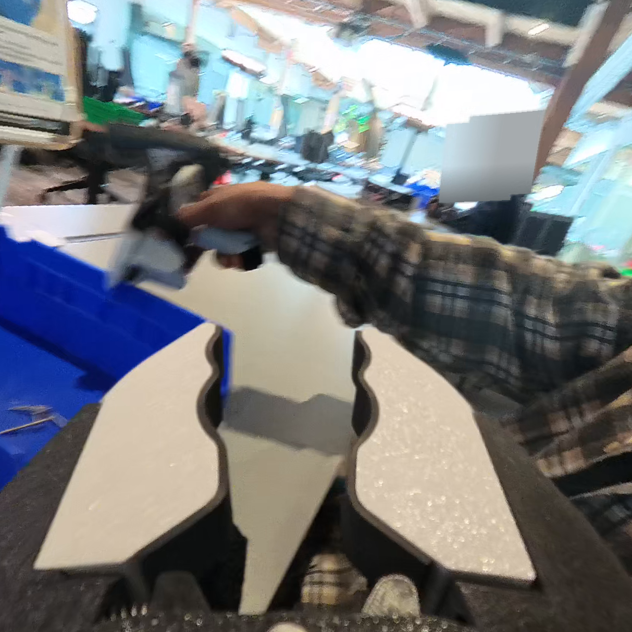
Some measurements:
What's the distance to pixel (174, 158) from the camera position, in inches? 16.8 in
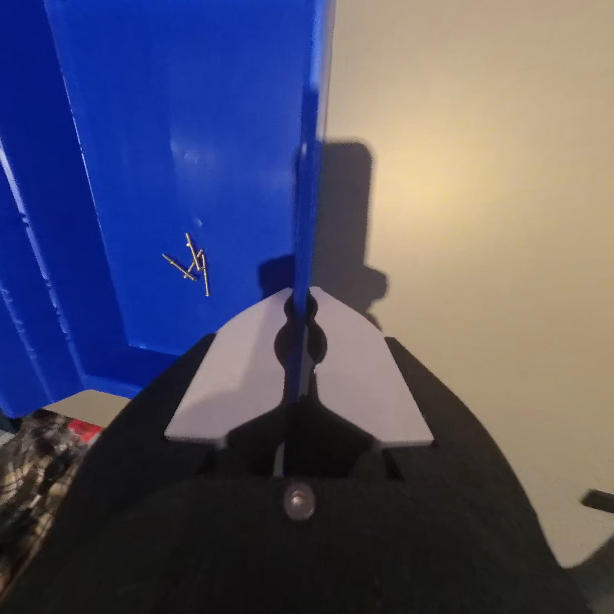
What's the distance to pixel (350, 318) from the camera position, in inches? 4.1 in
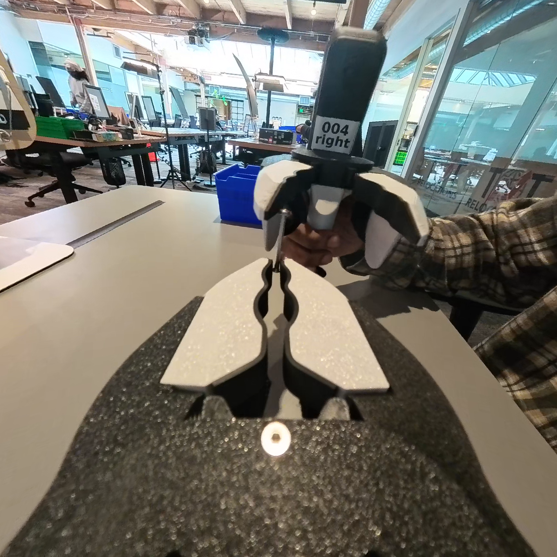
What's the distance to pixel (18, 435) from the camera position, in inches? 6.4 in
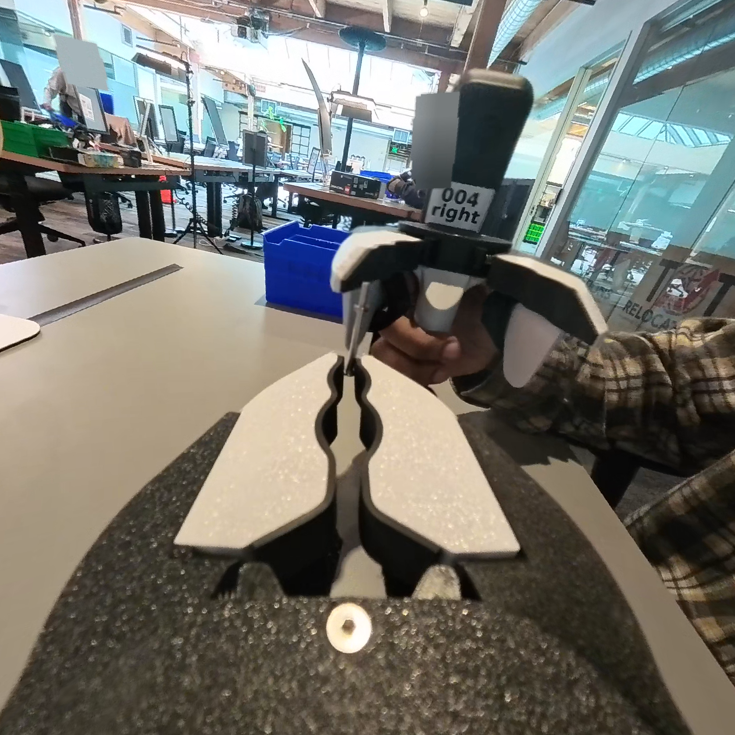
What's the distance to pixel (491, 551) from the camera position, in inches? 2.5 in
